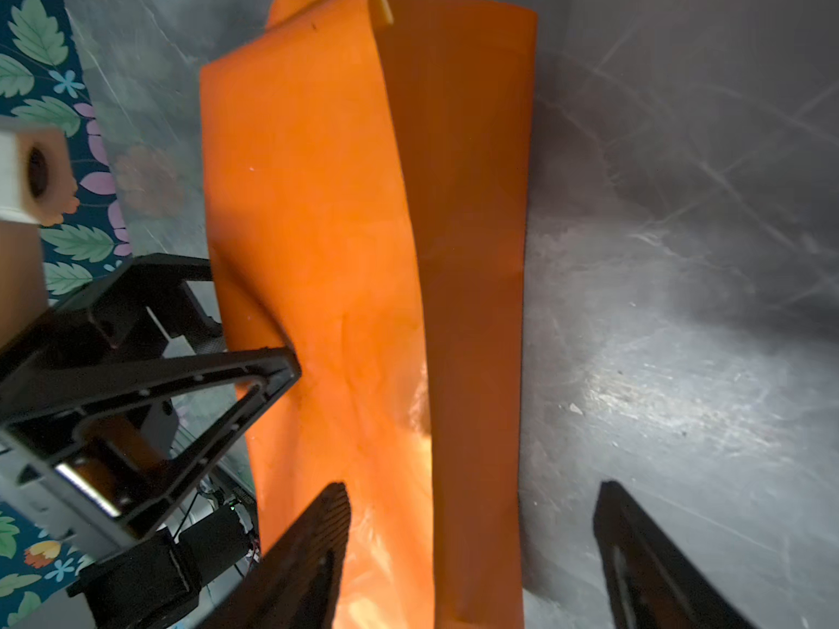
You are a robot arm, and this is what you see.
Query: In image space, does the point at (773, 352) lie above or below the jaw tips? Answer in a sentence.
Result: The point at (773, 352) appears above the jaw tips in the picture.
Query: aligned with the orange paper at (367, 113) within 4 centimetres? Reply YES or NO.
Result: NO
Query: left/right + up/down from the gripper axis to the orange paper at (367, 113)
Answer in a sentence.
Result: It's 2.5 centimetres left and 8.4 centimetres up.
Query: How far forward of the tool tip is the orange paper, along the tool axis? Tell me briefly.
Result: Estimated 4.1 centimetres.
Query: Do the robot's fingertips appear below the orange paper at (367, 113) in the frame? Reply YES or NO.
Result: YES.
